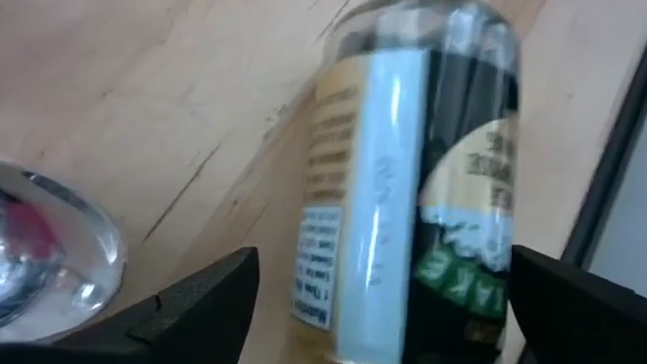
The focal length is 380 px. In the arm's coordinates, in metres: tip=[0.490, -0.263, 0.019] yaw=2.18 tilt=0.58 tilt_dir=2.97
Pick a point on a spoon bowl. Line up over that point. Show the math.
Spoon bowl: at (26, 256)
Going straight down, the gripper lands at: (381, 261)
Offset right in the picture ~ -0.082 m
Offset up in the picture ~ 0.006 m
Picture right, in the arm's axes = (cos(yaw), sin(yaw)) = (cos(2.18), sin(2.18)) = (-0.572, 0.820)
Picture up, in the arm's axes = (-sin(yaw), cos(yaw)) = (-0.820, -0.572)
Move = offset right * picture right + offset up * picture up = -0.082 * (-0.572, 0.820) + 0.006 * (-0.820, -0.572) = (0.042, -0.071) m
Target = tip + move = (0.490, -0.263) + (0.042, -0.071) = (0.532, -0.334) m
Length of the move = sqrt(0.042**2 + (-0.071)**2) = 0.082 m
Lined up already (within 0.02 m)? 0.082 >= 0.02, so no
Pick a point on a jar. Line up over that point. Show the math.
Jar: at (419, 180)
Going straight down, the gripper lands at: (381, 261)
Offset right in the picture ~ -0.007 m, ignoring height (the point only appears right of the landing spot because of the viewpoint)
Offset up in the picture ~ 0.021 m
Picture right, in the arm's axes = (cos(yaw), sin(yaw)) = (cos(2.18), sin(2.18)) = (-0.572, 0.820)
Picture up, in the arm's axes = (-sin(yaw), cos(yaw)) = (-0.820, -0.572)
Move = offset right * picture right + offset up * picture up = -0.007 * (-0.572, 0.820) + 0.021 * (-0.820, -0.572) = (-0.013, -0.018) m
Target = tip + move = (0.490, -0.263) + (-0.013, -0.018) = (0.477, -0.281) m
Length of the move = sqrt((-0.013)**2 + (-0.018)**2) = 0.022 m
Lined up already (within 0.02 m)? 0.022 >= 0.02, so no
